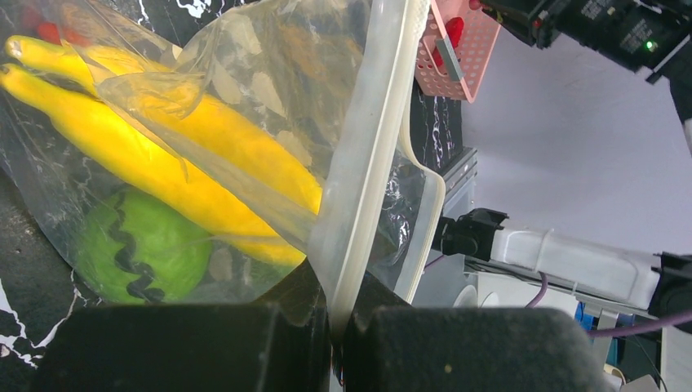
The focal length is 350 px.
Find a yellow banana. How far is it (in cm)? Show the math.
Location: (85, 120)
Edges: (135, 186), (161, 148)
Size in the image = √((161 − 135)² + (186 − 148)²) = 46 px
Real size ≈ 2.7 cm
Depth = focal length × real size ÷ size in the image = 350 × 2.7 ÷ 46 = 20.5 cm
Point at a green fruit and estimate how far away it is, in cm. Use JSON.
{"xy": [143, 249], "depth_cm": 21.8}
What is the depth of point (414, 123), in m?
0.58
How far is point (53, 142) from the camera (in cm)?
21.8
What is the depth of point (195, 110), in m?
0.19
